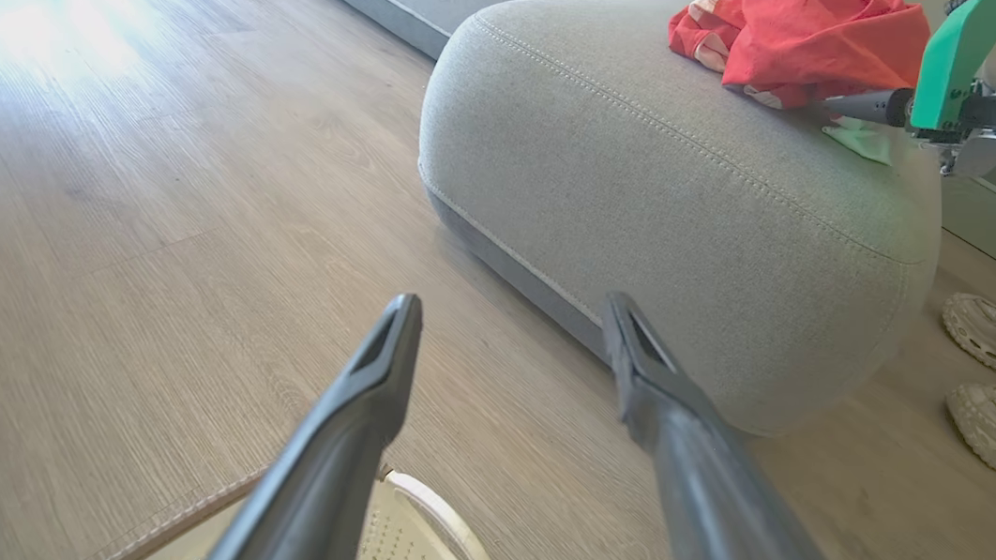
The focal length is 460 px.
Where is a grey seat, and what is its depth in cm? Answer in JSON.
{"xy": [680, 179], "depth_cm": 41.0}
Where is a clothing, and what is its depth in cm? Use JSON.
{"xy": [802, 30], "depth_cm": 39.4}
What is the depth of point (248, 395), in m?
0.475
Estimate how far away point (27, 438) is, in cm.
39.3
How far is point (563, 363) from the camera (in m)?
0.609
